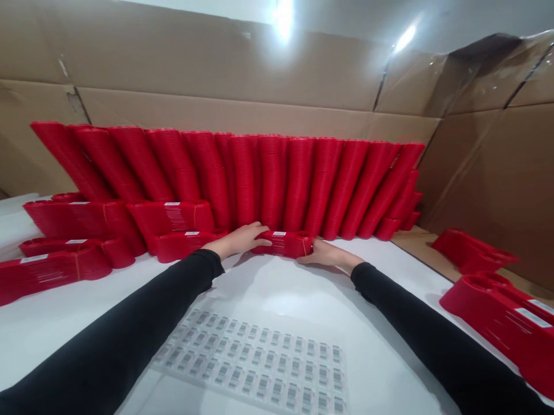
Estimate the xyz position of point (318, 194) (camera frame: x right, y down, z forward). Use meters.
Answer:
(0.098, -0.041, 0.439)

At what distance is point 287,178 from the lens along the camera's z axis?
41.8cm

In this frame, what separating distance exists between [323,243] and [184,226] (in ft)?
0.988

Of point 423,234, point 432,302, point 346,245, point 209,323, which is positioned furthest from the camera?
point 423,234

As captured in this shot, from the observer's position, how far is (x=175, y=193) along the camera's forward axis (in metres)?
0.397

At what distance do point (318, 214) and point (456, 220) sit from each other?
0.398m

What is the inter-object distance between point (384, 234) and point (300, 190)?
0.310 meters

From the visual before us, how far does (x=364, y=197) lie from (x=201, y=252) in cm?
40.5

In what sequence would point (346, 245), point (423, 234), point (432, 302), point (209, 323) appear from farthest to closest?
point (423, 234) → point (346, 245) → point (432, 302) → point (209, 323)

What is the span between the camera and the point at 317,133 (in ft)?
1.666

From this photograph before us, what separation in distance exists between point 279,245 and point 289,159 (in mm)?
253

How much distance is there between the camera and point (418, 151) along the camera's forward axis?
1.329 ft

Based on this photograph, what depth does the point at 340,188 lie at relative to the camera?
44.7 cm

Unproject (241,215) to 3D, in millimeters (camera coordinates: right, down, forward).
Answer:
(-85, 24, 432)

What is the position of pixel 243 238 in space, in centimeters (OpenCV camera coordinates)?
(-6.2, 7.7, 33.8)

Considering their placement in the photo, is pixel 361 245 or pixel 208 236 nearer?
pixel 208 236

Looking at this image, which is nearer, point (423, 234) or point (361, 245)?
point (361, 245)

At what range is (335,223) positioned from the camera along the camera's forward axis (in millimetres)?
497

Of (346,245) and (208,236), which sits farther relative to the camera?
(346,245)

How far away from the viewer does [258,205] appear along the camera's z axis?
45.8 centimetres

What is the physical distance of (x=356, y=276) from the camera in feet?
1.029

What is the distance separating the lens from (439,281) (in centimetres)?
38.1

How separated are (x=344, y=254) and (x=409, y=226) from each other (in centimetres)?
39.4
